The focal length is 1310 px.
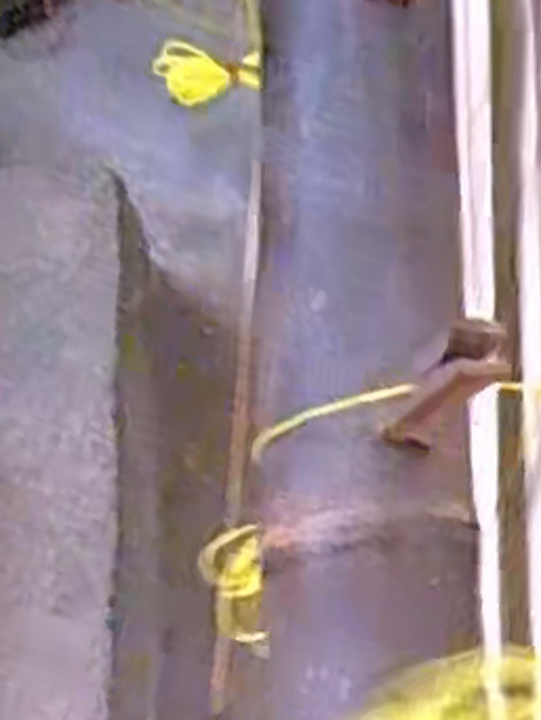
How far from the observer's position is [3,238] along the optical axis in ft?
3.645

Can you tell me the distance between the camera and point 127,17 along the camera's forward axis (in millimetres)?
1492

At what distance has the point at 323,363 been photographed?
370 millimetres

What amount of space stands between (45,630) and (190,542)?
0.461 feet

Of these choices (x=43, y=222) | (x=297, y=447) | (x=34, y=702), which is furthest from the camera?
(x=43, y=222)

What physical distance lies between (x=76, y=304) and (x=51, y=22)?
1.562 ft

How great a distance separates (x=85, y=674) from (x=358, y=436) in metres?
0.730

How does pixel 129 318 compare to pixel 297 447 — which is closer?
pixel 297 447

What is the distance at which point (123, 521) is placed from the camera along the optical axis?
1.077m

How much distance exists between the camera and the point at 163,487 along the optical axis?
110.5 cm

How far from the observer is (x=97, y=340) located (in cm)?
111.4

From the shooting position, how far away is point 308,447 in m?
0.363

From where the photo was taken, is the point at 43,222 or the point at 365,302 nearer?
the point at 365,302

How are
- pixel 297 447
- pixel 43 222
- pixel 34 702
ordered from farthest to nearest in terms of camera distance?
pixel 43 222
pixel 34 702
pixel 297 447

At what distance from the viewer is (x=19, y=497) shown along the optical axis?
1059mm

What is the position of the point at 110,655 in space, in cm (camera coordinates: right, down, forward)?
(-12.7, 23.5, 103.2)

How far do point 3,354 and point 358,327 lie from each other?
0.754 m

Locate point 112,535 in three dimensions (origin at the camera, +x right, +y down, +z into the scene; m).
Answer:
(-0.128, 0.143, 1.066)

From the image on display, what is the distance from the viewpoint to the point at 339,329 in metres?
0.372

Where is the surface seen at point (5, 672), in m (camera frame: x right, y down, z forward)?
(-0.205, 0.242, 1.010)

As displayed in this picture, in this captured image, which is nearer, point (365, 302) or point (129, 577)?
point (365, 302)

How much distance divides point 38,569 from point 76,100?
640 millimetres

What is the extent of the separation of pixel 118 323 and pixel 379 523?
800 millimetres
